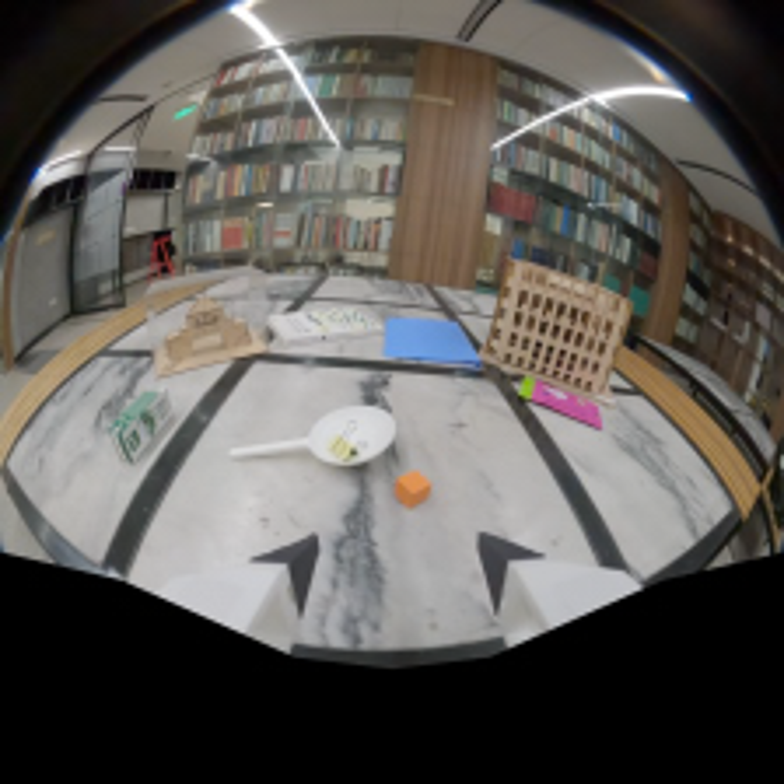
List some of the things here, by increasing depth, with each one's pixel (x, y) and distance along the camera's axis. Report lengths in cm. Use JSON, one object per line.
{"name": "orange cube", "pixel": [411, 488], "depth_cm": 32.7}
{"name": "green box", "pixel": [145, 418], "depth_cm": 33.4}
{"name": "white frying pan", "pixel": [372, 428], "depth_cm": 41.6}
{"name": "wooden building model", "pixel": [208, 334], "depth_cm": 58.0}
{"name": "pink card", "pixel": [540, 393], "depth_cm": 62.2}
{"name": "wooden lattice rack", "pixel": [561, 330], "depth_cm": 64.1}
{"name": "blue folder", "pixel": [435, 341], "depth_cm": 80.3}
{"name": "red chair", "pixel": [159, 257], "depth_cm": 342.9}

